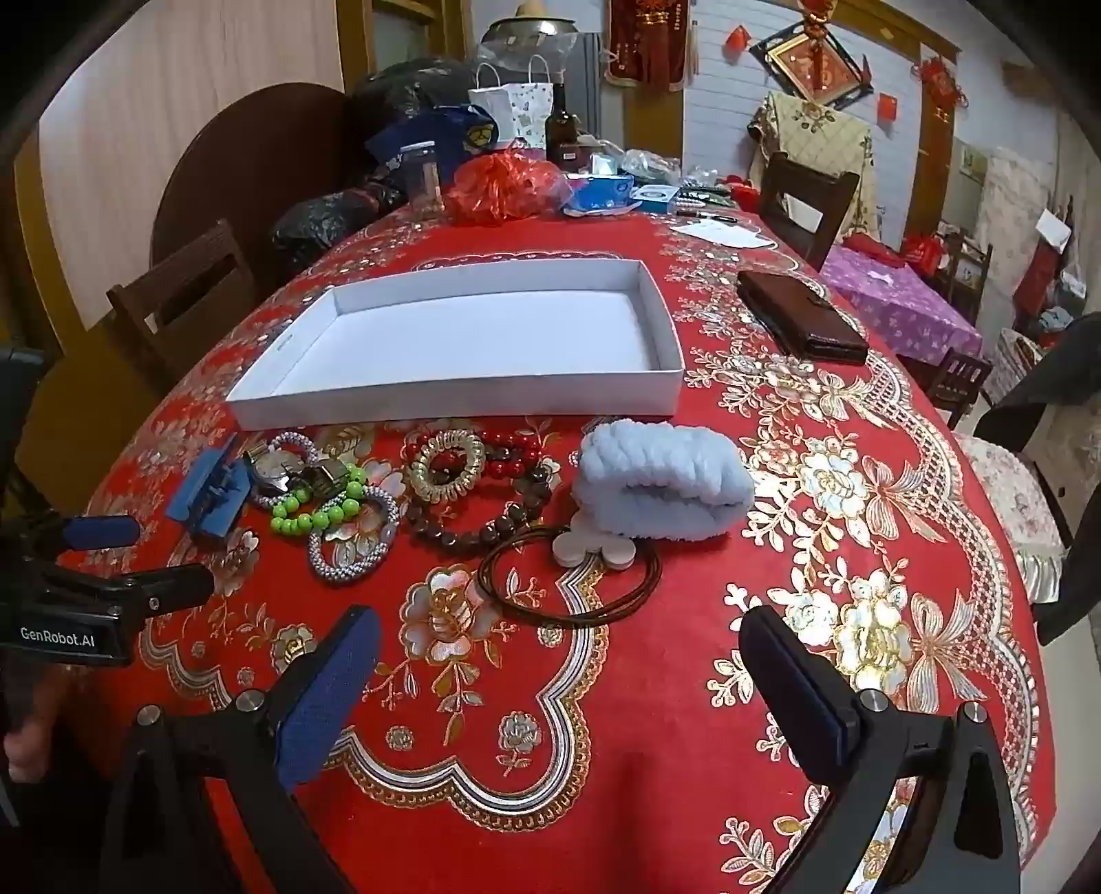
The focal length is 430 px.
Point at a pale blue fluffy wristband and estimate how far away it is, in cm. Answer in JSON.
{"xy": [647, 479], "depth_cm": 16.8}
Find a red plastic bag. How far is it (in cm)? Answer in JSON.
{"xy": [502, 184], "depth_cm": 60.2}
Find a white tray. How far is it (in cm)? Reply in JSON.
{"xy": [548, 336], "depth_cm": 32.6}
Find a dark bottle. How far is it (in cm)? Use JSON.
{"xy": [563, 153], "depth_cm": 75.7}
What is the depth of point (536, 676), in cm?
15.7
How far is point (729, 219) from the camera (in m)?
0.65
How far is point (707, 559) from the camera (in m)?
0.19
